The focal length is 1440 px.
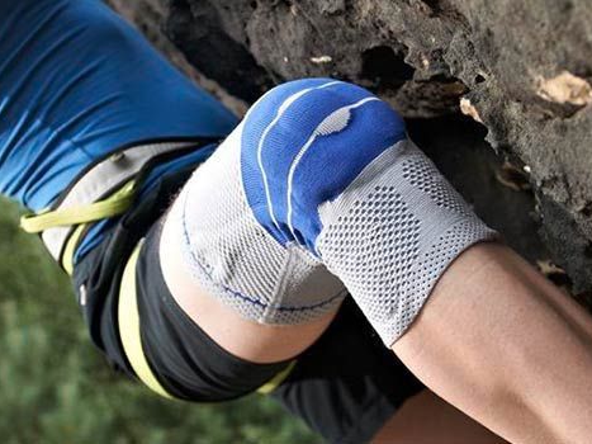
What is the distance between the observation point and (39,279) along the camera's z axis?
29.0 feet

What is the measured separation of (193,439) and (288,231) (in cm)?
639

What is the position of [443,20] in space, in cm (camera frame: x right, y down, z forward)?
(17, -23, 162)

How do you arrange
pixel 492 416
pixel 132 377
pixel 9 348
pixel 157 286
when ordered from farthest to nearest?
1. pixel 9 348
2. pixel 132 377
3. pixel 157 286
4. pixel 492 416

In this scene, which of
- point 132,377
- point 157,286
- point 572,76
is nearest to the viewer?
point 572,76

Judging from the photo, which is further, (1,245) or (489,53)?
(1,245)

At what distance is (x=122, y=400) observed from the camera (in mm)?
7791

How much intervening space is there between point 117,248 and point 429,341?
64 centimetres

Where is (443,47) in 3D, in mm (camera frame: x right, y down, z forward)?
(172, -204, 1679)

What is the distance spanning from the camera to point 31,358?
780 cm

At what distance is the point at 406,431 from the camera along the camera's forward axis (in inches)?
91.9

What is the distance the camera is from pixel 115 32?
2315mm

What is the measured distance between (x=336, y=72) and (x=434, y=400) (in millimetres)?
607

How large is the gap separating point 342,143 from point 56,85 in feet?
2.77

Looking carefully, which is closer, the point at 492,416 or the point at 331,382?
the point at 492,416

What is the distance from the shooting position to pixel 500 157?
6.84ft

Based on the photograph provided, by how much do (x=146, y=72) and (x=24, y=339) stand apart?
569cm

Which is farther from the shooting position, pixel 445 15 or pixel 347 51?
pixel 347 51

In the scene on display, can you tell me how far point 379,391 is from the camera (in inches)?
90.7

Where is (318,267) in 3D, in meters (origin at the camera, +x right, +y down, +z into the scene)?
(0.03, 0.05, 1.65)

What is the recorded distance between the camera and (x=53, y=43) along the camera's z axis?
2259 mm

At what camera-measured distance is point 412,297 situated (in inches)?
58.5

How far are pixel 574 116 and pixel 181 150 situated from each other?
849mm
